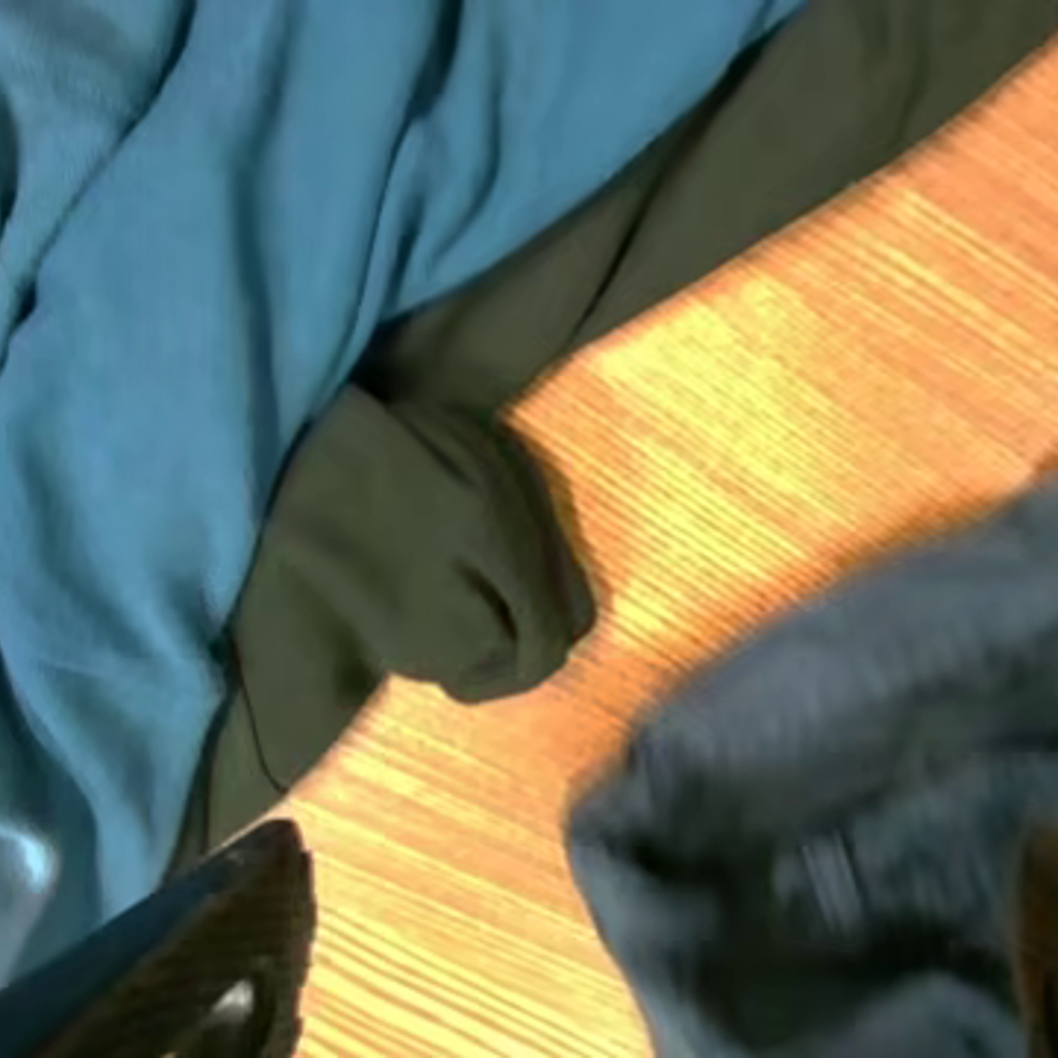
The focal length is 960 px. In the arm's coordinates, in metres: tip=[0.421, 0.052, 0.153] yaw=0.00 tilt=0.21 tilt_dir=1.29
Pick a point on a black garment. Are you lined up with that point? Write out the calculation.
Black garment: at (874, 69)
Spot straight below the gripper: (629, 503)
Offset right in the picture ≈ 0.053 m
Offset up in the picture ≈ 0.103 m
Picture right, in the arm's axes = (cos(yaw), sin(yaw)) = (cos(0.00), sin(0.00)) = (1.000, 0.000)
Picture up, in the arm's axes = (-sin(yaw), cos(yaw)) = (0.000, 1.000)
Move = offset right × picture right + offset up × picture up = 0.053 × (1.000, 0.000) + 0.103 × (0.000, 1.000) = (0.053, 0.103) m
New position = tip + move = (0.421, 0.052) + (0.053, 0.103) = (0.474, 0.155) m
Length of the move = √(0.053² + 0.103²) = 0.116 m
Lined up (within 0.02 m)? 0.116 ≥ 0.02, so no
